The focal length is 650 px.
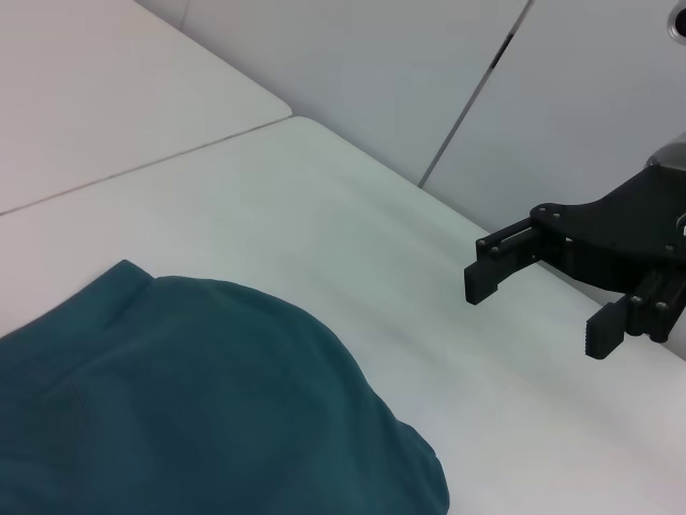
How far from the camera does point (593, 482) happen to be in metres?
0.494

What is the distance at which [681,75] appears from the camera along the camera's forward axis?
0.639 meters

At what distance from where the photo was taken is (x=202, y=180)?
1.918ft

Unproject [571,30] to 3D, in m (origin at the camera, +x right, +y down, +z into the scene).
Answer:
(0.238, -0.234, 0.665)

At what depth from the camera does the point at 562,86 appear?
69.1cm

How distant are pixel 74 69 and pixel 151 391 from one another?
0.398 meters

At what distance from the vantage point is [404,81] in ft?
2.495

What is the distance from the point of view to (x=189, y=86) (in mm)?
728

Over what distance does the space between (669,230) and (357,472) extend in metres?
0.219

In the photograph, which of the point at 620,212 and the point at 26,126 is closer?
the point at 620,212

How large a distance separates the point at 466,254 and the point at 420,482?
355 mm

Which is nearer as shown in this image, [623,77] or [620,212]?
[620,212]

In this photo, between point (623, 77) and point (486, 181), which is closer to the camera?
point (623, 77)

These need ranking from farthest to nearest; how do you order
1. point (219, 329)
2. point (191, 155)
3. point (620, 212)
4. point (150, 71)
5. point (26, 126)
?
point (150, 71)
point (191, 155)
point (26, 126)
point (219, 329)
point (620, 212)

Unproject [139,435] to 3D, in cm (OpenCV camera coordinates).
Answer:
(-10.4, 9.2, 35.0)

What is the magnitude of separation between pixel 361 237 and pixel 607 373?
0.887 ft

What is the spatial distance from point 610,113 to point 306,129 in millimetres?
335

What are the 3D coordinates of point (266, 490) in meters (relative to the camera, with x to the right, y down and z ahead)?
(-0.038, 0.125, 0.358)

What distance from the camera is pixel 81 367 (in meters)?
0.367

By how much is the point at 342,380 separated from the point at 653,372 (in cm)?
40.4

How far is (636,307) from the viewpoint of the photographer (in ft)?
1.020

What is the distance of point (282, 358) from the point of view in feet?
1.424

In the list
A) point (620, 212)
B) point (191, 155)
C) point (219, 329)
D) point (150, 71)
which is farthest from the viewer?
point (150, 71)
